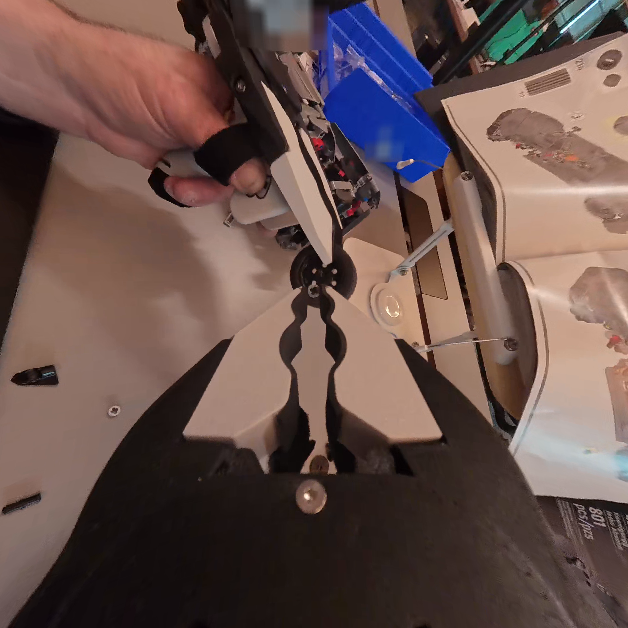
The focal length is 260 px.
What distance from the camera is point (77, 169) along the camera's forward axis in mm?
236

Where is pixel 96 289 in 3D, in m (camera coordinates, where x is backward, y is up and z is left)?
(-0.221, 0.020, 0.182)

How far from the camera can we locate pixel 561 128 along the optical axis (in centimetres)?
29.5

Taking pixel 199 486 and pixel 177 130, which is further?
pixel 177 130

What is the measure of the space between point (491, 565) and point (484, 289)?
265mm

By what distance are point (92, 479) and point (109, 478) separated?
0.20 meters

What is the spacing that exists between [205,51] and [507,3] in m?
1.01

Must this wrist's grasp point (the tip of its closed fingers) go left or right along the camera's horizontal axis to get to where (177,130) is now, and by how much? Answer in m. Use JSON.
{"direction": "left", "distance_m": 0.081}

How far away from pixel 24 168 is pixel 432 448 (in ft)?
1.05

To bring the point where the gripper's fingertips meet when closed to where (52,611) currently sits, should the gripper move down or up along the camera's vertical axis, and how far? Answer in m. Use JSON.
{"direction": "down", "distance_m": 0.060}

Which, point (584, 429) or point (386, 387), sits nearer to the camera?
point (386, 387)

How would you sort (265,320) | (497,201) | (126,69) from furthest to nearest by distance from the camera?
(497,201) > (126,69) > (265,320)

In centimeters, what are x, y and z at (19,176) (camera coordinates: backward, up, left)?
(-19.9, 10.4, 22.3)

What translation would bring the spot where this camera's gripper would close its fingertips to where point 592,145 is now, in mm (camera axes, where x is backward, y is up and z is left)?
(-125, 162, -293)

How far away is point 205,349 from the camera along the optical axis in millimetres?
257

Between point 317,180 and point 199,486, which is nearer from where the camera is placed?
point 199,486

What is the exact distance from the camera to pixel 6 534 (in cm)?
16.1

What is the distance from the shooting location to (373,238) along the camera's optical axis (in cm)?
46.5

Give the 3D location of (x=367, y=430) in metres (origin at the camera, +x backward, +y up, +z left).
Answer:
(-0.066, -0.029, -0.013)

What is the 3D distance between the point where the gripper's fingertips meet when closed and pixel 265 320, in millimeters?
55

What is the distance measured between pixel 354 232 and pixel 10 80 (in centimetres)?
37.8

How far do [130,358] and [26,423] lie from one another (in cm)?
7.0

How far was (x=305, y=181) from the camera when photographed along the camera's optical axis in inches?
5.93

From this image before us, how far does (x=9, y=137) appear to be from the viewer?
199 mm

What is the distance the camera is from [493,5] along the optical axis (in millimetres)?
2128

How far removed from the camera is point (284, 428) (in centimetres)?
7.2

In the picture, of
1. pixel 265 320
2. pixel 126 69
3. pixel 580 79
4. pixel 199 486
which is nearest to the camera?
pixel 199 486
